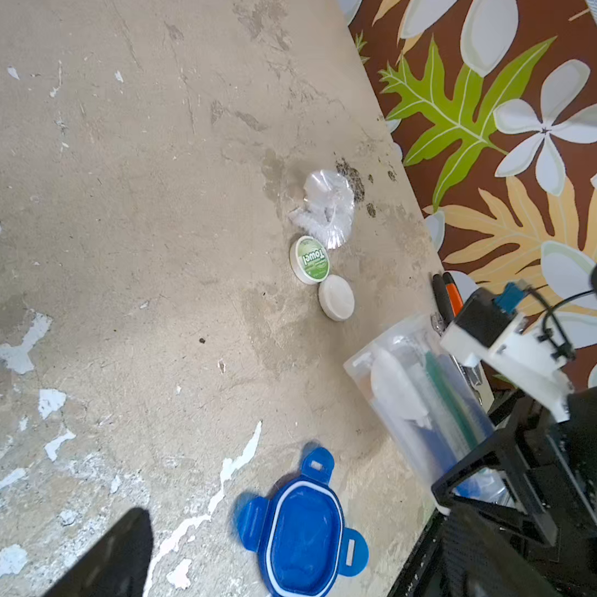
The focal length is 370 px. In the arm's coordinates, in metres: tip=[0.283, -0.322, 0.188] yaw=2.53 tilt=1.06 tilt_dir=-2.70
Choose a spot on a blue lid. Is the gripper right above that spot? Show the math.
Blue lid: at (291, 528)
Spot straight below the gripper: (109, 504)
Offset right in the picture ≈ 0.136 m
Offset up in the picture ≈ -0.021 m
Picture right, in the arm's axes = (cos(yaw), sin(yaw)) = (cos(2.53), sin(2.53)) = (-0.819, 0.574)
Picture up, in the arm's axes = (-sin(yaw), cos(yaw)) = (-0.574, -0.819)
Move = offset right * picture right + offset up * picture up = 0.136 * (-0.819, 0.574) + (-0.021) * (-0.574, -0.819) = (-0.099, 0.095) m
Target = tip + move = (0.283, -0.322) + (-0.099, 0.095) = (0.184, -0.227) m
Distance to move = sqrt((-0.099)^2 + 0.095^2) = 0.137 m
Lined up (within 0.02 m)? 0.137 >= 0.02, so no
